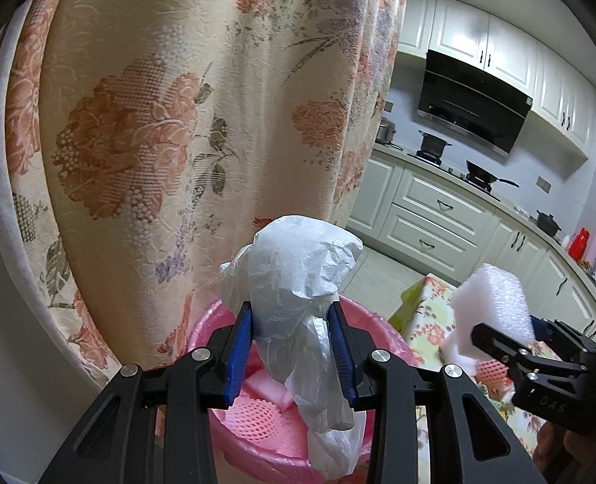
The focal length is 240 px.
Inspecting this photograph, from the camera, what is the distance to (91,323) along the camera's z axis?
0.367 ft

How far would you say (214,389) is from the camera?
0.062 metres

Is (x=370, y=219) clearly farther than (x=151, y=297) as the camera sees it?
Yes

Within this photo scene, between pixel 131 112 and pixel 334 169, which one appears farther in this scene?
pixel 334 169

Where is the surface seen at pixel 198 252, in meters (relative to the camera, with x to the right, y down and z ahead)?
(-0.102, 0.010, 0.234)

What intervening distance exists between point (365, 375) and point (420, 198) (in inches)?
69.05

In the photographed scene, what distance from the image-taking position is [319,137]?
0.280 meters

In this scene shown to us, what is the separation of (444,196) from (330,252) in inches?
67.49

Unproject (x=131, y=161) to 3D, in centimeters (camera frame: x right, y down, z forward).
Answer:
(-8.8, -4.4, 10.3)

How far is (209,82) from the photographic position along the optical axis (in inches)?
5.84

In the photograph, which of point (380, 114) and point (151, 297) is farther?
point (380, 114)

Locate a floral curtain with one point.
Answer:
[172, 147]

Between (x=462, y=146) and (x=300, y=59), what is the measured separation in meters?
2.125

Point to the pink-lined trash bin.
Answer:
(374, 325)

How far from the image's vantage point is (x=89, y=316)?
0.114m

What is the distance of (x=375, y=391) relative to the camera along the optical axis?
62mm

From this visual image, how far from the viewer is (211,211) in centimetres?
23.0

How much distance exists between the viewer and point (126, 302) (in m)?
0.131

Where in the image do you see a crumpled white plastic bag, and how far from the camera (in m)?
[299,273], 0.108 m

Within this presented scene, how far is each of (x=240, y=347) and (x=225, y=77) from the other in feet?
0.653
